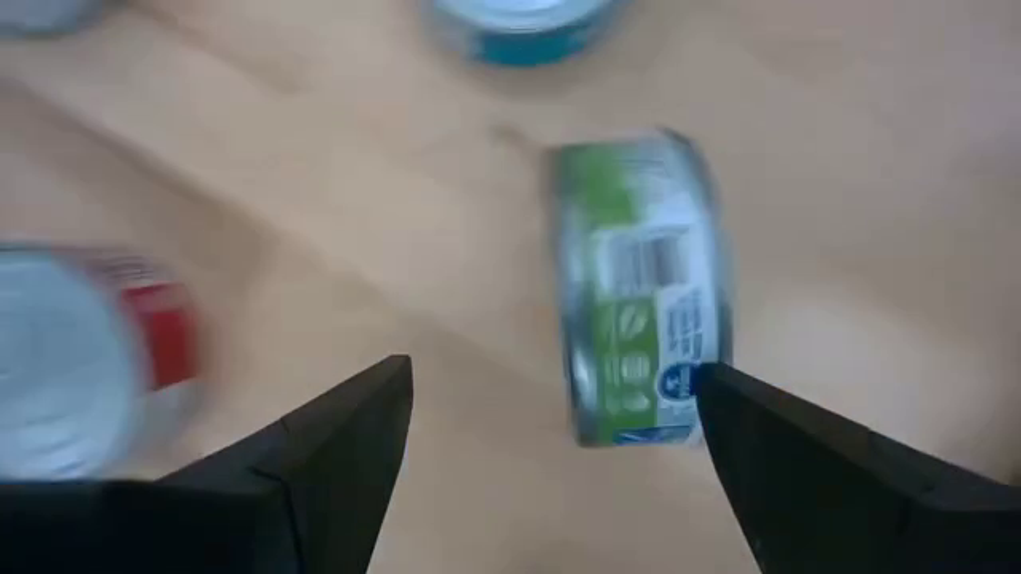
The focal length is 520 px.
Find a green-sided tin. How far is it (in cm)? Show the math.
Location: (643, 257)
Edges: (636, 139), (653, 443)
Size in pixels = √((653 − 636)² + (443 − 139)²) = 304 px
Physical size ≈ 6.9 cm
Distance from the camera = focal length × physical size / size in pixels = 520 × 6.9 / 304 = 11.8 cm
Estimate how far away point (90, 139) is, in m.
0.190
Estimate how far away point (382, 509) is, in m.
0.089
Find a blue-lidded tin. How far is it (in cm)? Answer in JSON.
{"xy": [508, 32], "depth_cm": 15.5}
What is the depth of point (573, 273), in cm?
11.1
